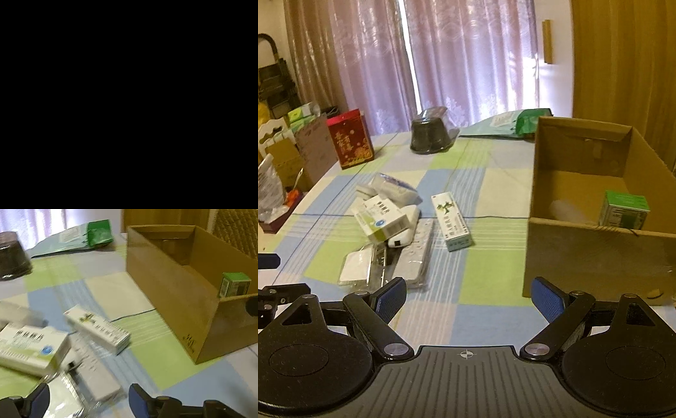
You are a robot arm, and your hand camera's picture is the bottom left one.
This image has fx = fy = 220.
farther from viewpoint the long narrow white carton at pixel (97,328) vs the green-ended bag at pixel (77,237): the green-ended bag
the green-ended bag at pixel (77,237) to the surface at (0,349) dist: 477mm
line length the long narrow white carton at pixel (97,328) to the dark lidded container at pixel (8,258): 340mm
range the open cardboard box at pixel (170,286) to the white-and-green medicine box at pixel (28,349): 258mm
the dark lidded container at pixel (8,258) to the white-and-green medicine box at pixel (28,349) depth separation: 221mm
depth margin the surface at (164,282) over the flat white slab at pixel (98,379): 108mm
